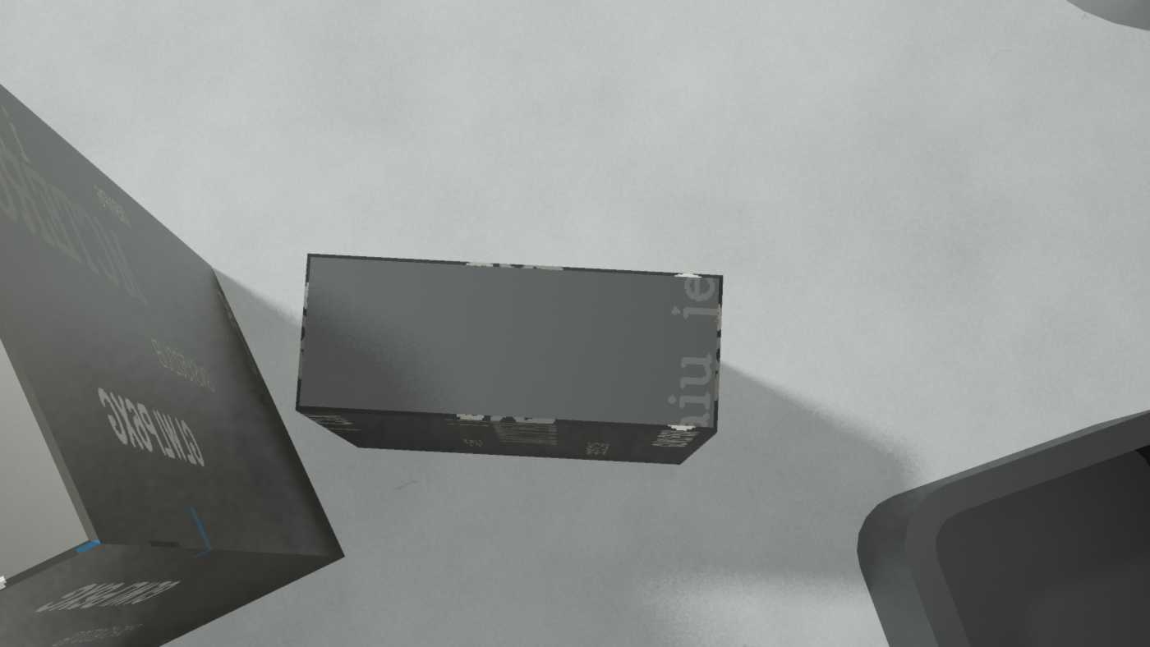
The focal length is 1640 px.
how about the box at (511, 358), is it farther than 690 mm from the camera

no

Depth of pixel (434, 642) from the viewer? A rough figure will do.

roughly 376 mm

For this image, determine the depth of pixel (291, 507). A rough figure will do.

roughly 330 mm

